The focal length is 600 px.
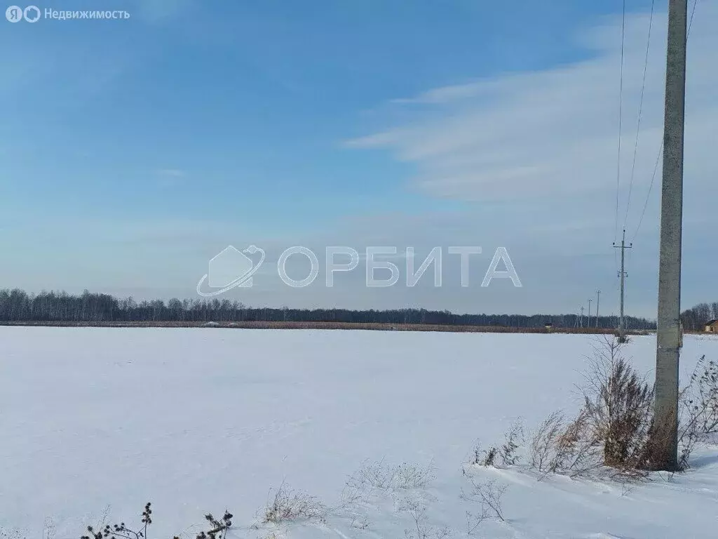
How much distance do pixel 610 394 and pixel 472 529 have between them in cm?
280

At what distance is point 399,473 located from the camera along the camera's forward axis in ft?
22.6

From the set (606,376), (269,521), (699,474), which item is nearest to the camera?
(269,521)

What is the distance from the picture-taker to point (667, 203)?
262 inches

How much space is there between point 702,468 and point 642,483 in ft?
3.52

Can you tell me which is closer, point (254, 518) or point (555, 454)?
point (254, 518)

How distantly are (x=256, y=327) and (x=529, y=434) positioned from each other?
188ft

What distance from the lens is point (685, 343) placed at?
39438mm

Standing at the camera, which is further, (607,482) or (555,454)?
(555,454)

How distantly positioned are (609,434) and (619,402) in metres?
0.38

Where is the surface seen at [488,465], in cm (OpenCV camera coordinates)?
(147, 223, 682)

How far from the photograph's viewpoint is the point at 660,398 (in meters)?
6.46

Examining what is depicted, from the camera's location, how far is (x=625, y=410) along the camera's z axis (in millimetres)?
6496

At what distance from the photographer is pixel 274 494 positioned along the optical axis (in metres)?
6.70

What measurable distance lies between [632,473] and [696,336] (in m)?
58.2

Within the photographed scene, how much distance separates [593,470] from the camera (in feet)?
20.5

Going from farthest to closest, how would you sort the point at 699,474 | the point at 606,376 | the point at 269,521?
the point at 606,376, the point at 699,474, the point at 269,521

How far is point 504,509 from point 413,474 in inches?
65.8

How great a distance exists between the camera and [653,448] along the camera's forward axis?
6215 mm

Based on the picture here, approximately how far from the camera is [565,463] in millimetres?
6609

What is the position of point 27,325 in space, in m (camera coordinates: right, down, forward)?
(-39.79, 6.69, 71.94)

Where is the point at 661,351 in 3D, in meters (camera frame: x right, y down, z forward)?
(3.29, 0.90, 6.51)
